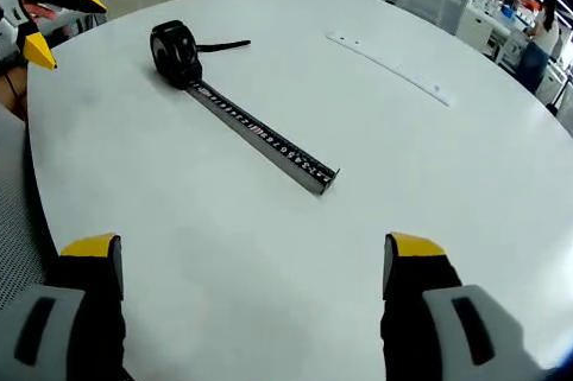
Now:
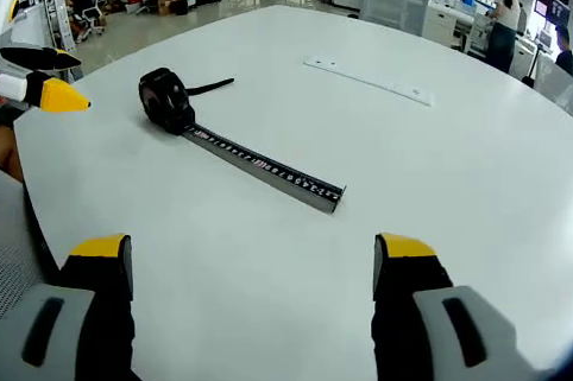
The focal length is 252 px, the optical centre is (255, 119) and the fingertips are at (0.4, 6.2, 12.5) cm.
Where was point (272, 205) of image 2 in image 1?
[264, 179]
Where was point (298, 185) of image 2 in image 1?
[291, 160]
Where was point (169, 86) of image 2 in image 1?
[178, 38]
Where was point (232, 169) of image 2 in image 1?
[229, 132]
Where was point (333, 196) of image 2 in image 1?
[323, 178]
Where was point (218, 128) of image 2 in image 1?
[222, 88]
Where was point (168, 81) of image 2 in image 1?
[178, 33]
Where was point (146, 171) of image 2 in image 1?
[144, 121]
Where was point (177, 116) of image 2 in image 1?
[182, 70]
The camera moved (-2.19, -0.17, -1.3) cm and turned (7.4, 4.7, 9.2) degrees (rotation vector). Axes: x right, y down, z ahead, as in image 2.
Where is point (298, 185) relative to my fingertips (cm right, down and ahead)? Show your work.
Same point in image 1: (291, 160)
Lens distortion: too large to triangulate
Estimated depth ~ 26.4 cm
Right of the camera ~ 4.8 cm
Down from the camera ~ 7.2 cm
From the fingertips = (right, down, depth) - fingertips = (4.8, 7.2, 26.4) - (0.4, 6.2, 12.5) = (4.4, 1.0, 13.9) cm
If I closed now, would that point be between the fingertips? no
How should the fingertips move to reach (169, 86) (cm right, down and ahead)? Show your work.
Same point in image 1: (178, 38)
Lens distortion: too large to triangulate
Estimated depth ~ 32.8 cm
Right of the camera ~ -11.7 cm
Down from the camera ~ -4.6 cm
From the fingertips = (right, down, depth) - fingertips = (-11.7, -4.6, 32.8) - (0.4, 6.2, 12.5) = (-12.1, -10.8, 20.3) cm
If I closed now, would that point be between the fingertips? no
